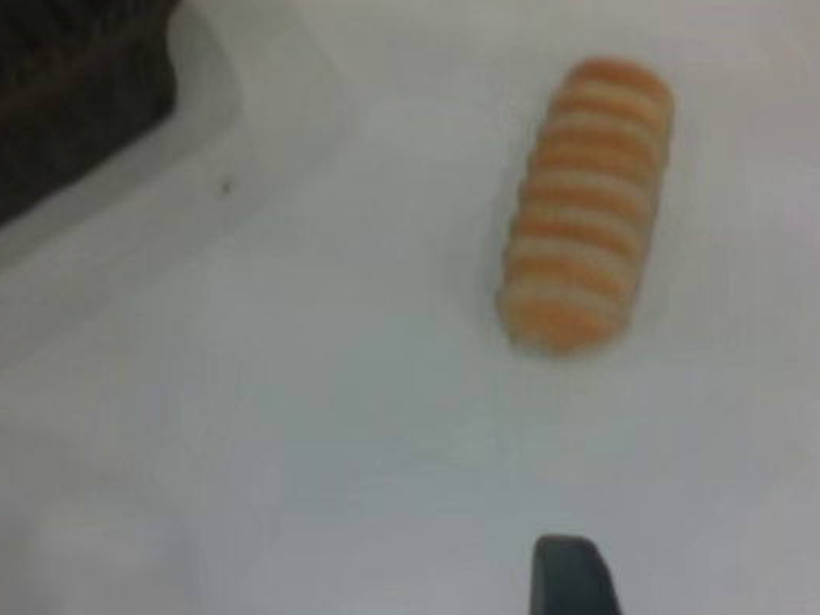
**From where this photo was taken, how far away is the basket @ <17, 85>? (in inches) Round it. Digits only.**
16

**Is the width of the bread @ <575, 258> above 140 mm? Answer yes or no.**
No.

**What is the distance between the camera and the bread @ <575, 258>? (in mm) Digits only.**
424

